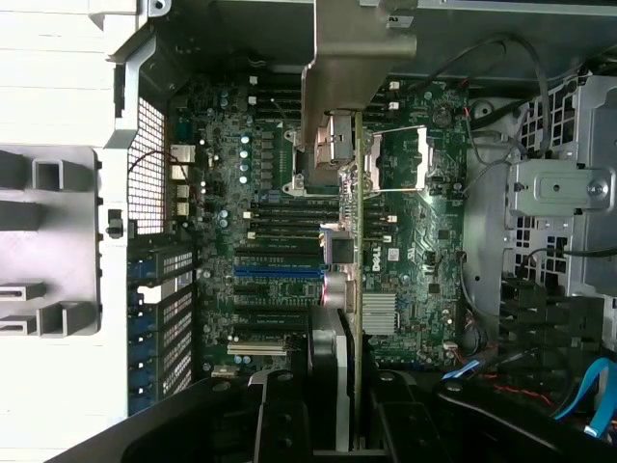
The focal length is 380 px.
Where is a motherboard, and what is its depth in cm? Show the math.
Pixel: (257, 204)
Endpoints: (178, 225), (462, 225)
Apparent span = 462 − 178 = 284 px
Physical span ≈ 30.1 cm
Distance = focal length × physical span / apparent span = 380 × 30.1 / 284 = 40.3 cm
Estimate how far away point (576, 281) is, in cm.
33.4
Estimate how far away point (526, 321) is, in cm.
34.2
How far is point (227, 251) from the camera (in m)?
0.40
